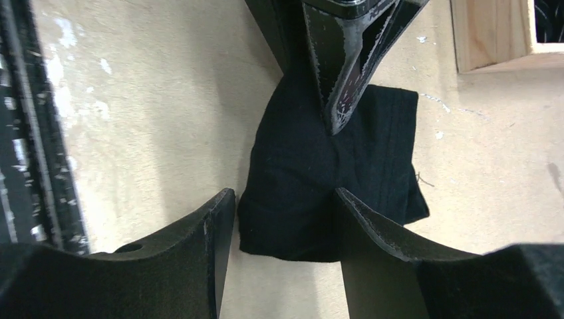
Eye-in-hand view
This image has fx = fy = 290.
* **distance from camera to the black underwear at pixel column 292, row 166 (inches):** 5.7
* **point column 76, row 305 depth from viewpoint (inches):** 1.6
* **viewer distance to point column 49, row 91 (inches):** 5.1
* **straight-line distance the black underwear at pixel column 292, row 166 to point column 432, row 28 (inches):** 6.2
* **camera depth of point column 177, row 28 (inches):** 5.8
* **farther from viewpoint point column 165, row 282 vs point column 432, row 28:** point column 432, row 28
* **farthest of point column 367, row 265 and point column 340, row 92:** point column 340, row 92
